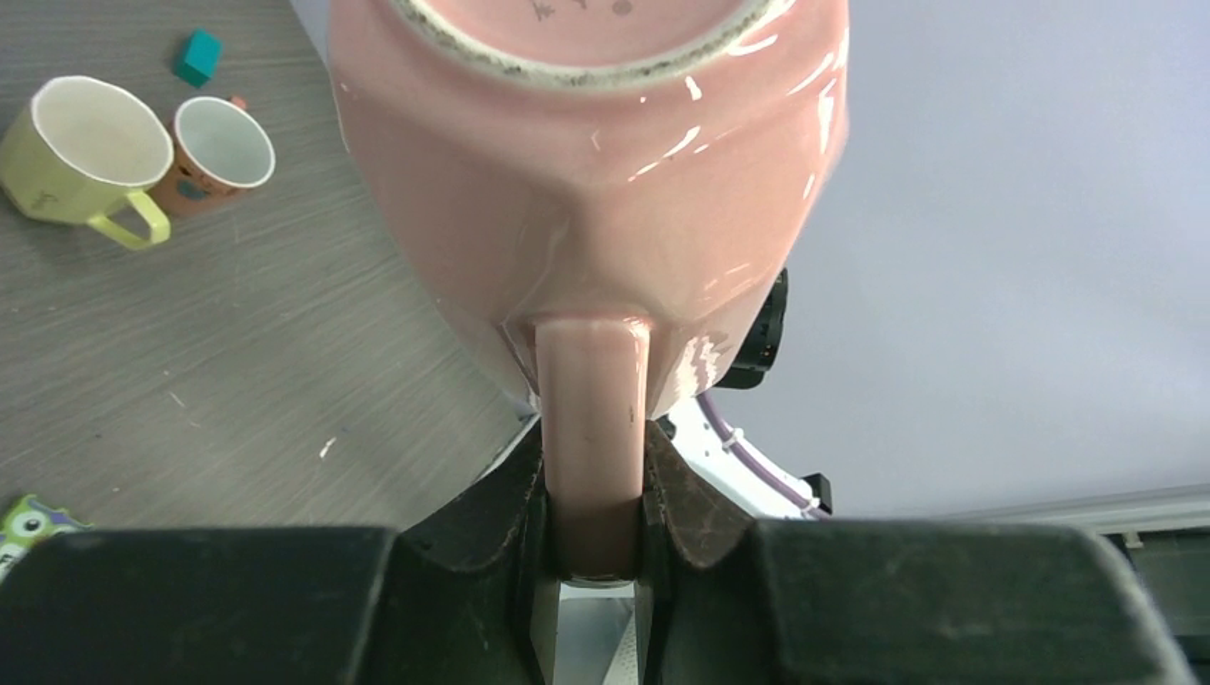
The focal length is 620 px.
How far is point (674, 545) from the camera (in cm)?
6.9
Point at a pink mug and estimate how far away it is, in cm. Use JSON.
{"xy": [594, 141], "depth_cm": 7.0}
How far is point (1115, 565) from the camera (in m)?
0.033
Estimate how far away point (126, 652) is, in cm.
3.0
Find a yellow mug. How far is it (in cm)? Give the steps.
Pixel: (86, 146)
Edge pixels: (73, 225), (116, 87)
Size in the image = sqrt((116 - 73)**2 + (225 - 87)**2) = 145 px
Real size ~ 11.2 cm
Distance = focal length * real size / size in the image = 620 * 11.2 / 145 = 47.9 cm
